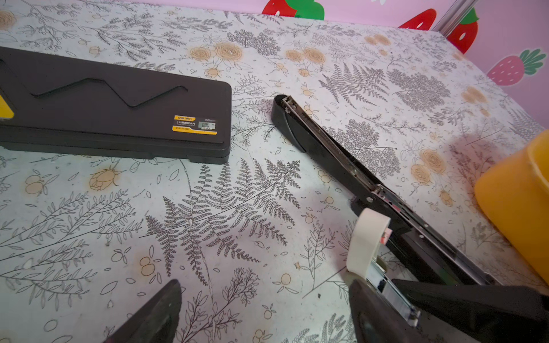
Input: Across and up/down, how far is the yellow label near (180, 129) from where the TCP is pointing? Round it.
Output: 8 cm to the left, 5 cm up
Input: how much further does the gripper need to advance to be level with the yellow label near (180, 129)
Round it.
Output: Around 11 cm
